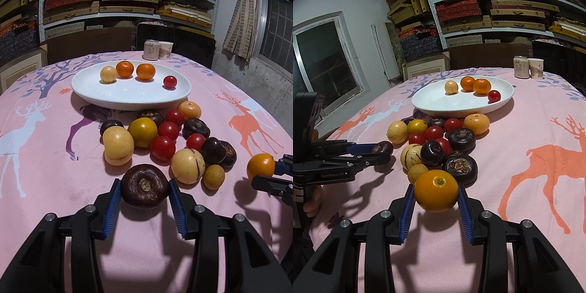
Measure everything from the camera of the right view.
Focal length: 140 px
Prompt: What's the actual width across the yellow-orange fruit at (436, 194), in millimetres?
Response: 35 mm.

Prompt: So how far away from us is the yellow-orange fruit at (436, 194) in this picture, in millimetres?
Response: 96 mm.

